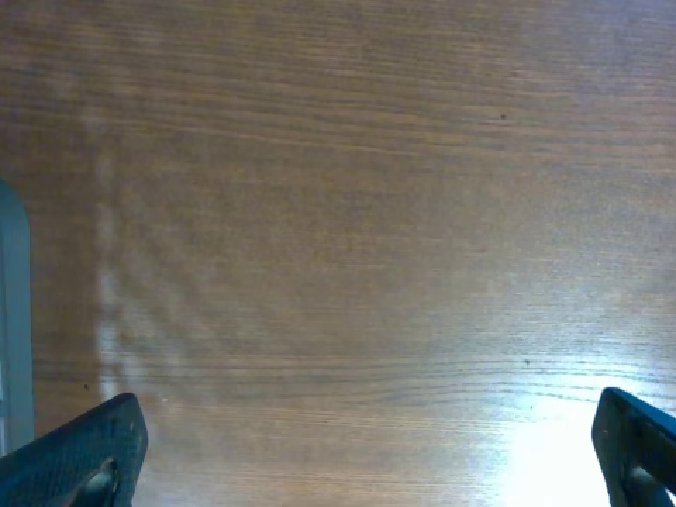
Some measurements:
Operator: How long would a straight line from the spot at [407, 344] to the spot at [442, 330] be, in centimetres?
Robot: 2.5
Operator: Quick one: depth of the spot at [251, 341], in centimetres?
Robot: 30.8
Operator: Checking: how far is the spot at [271, 411] from my camera right now, in centimetres?
Robot: 31.8
